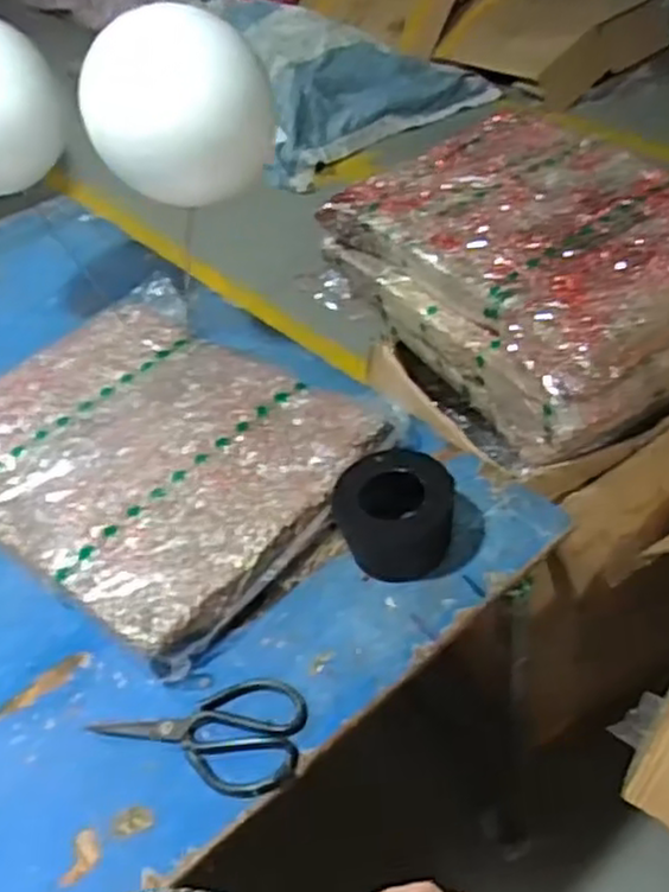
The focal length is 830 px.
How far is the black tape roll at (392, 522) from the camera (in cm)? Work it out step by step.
Edges: (393, 447), (392, 582)
Physical size: about 13.1 cm
Size in the image = sqrt((393 - 392)^2 + (582 - 447)^2) = 135 px
Distance = focal length * physical size / size in the image = 830 * 13.1 / 135 = 80.5 cm
